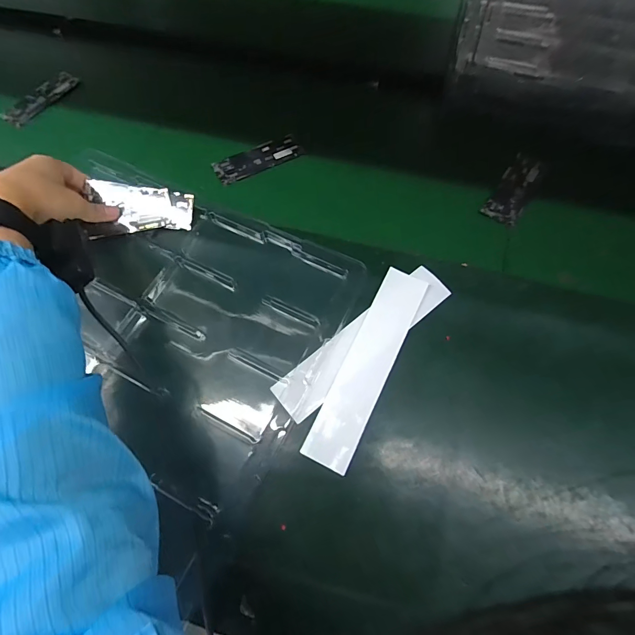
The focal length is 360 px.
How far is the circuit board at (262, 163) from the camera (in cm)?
49.6
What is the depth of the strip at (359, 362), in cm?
36.8
